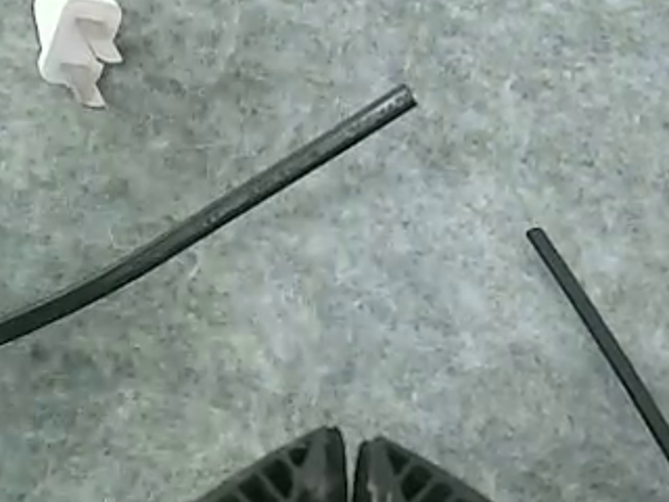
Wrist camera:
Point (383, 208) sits 9.3 inches from the camera.
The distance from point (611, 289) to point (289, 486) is 5.3 inches.
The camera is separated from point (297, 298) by 8.8 inches.
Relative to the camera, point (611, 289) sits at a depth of 9.1 inches.
